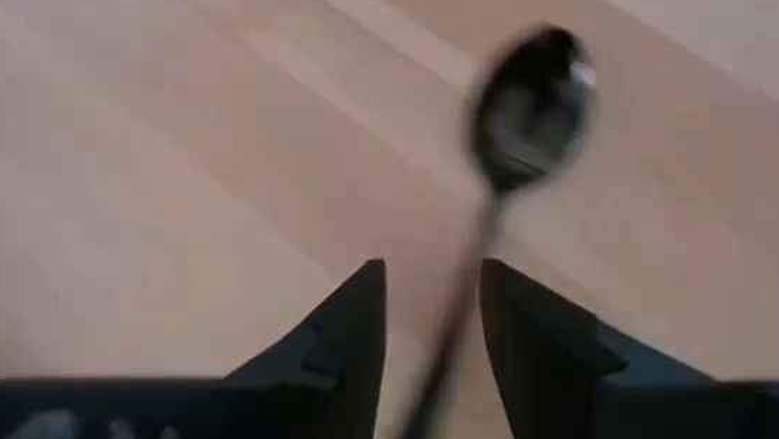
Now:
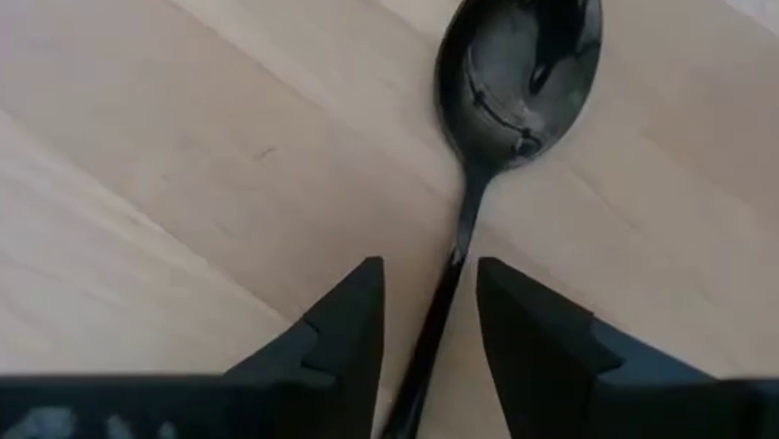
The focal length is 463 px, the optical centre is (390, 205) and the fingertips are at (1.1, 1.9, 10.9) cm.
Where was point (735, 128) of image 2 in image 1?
[717, 159]
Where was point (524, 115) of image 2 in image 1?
[525, 150]
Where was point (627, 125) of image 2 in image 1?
[625, 154]
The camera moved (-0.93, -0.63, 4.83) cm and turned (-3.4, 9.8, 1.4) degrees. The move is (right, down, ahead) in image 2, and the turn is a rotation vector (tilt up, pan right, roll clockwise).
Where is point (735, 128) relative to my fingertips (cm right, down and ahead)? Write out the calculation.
Same point in image 1: (717, 159)
Lens distortion: small
Corrected for the turn = (717, 159) rotated by (3.4, -9.8, -1.4) degrees = (611, 130)
Shift in x = 611 − 735 = -124 px
Pixels from centre = 611 − 390 = 221 px
Depth = (focal length × move right − pixels from centre × move ahead) ÷ shift = (463 × (-0.93) − 221 × 4.83) ÷ (-124) = (-430.59 − 1067.43) ÷ (-124) = -1498.02 ÷ (-124) = 12.1 cm
Right of the camera = (x − centre x) × depth ÷ focal length = (735 − 390) × 12.1 ÷ 463 = 9.0 cm
Down from the camera = (y − centre y) × depth ÷ focal length = (128 − 205) × 12.1 ÷ 463 = -2.0 cm
Offset = (right, down, depth) − fingertips = (9.0, -2.0, 12.1) − (1.1, 1.9, 10.9) = (7.9, -3.9, 1.2) cm
Between the fingers? no
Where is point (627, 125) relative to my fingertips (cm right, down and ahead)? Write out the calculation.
Same point in image 1: (625, 154)
Lens distortion: small
Corrected for the turn = (625, 154) rotated by (3.4, -9.8, -1.4) degrees = (532, 126)
Shift in x = 532 − 627 = -95 px
Pixels from centre = 532 − 390 = 142 px
Depth = (focal length × move right − pixels from centre × move ahead) ÷ shift = (463 × (-0.93) − 142 × 4.83) ÷ (-95) = (-430.59 − 685.86) ÷ (-95) = -1116.45 ÷ (-95) = 11.8 cm
Right of the camera = (x − centre x) × depth ÷ focal length = (627 − 390) × 11.8 ÷ 463 = 6.0 cm
Down from the camera = (y − centre y) × depth ÷ focal length = (125 − 205) × 11.8 ÷ 463 = -2.0 cm
Offset = (right, down, depth) − fingertips = (6.0, -2.0, 11.8) − (1.1, 1.9, 10.9) = (4.9, -3.9, 0.9) cm
Between the fingers? no
